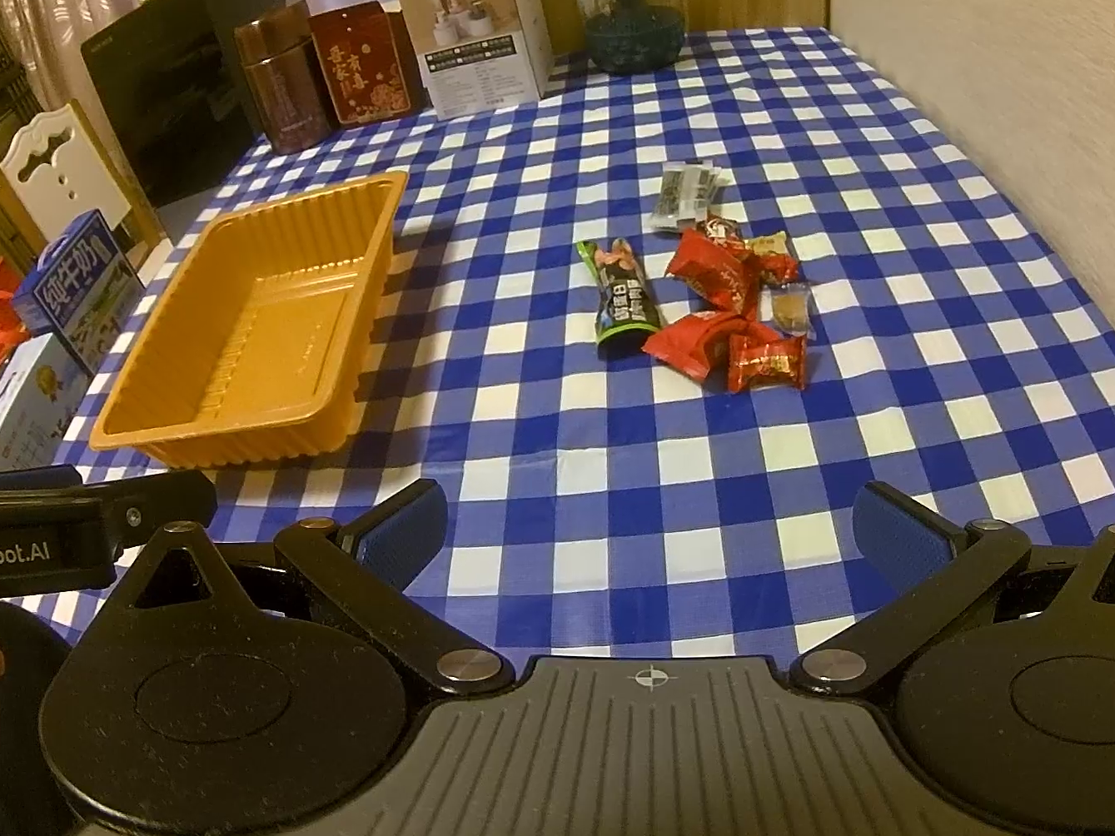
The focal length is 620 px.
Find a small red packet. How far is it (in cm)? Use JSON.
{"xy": [756, 363], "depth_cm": 34.9}
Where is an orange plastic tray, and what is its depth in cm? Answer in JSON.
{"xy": [242, 366], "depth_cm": 42.1}
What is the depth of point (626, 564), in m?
0.285
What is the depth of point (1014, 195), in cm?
45.3
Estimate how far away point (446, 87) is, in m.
0.674
